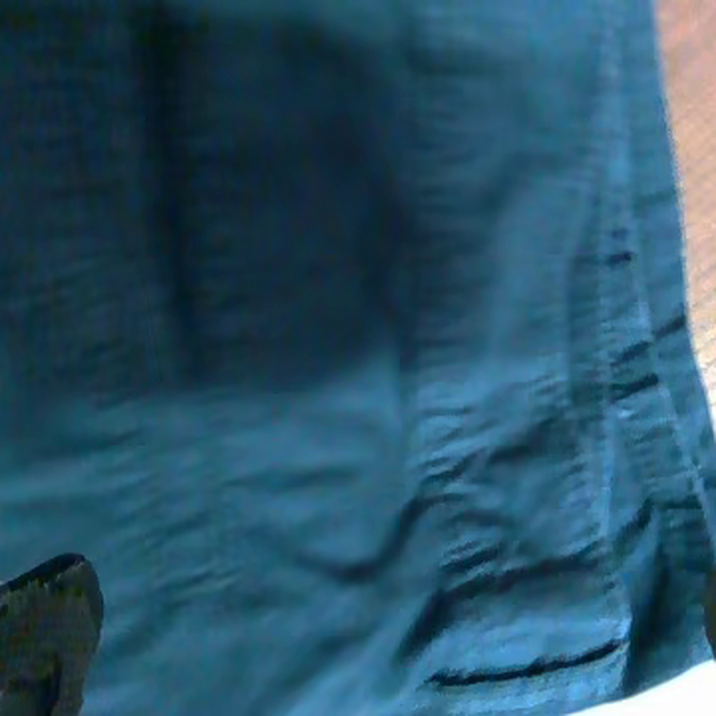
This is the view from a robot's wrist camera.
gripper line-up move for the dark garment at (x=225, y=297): Left 0.046 m; up 0.012 m.
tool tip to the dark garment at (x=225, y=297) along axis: 0.088 m.
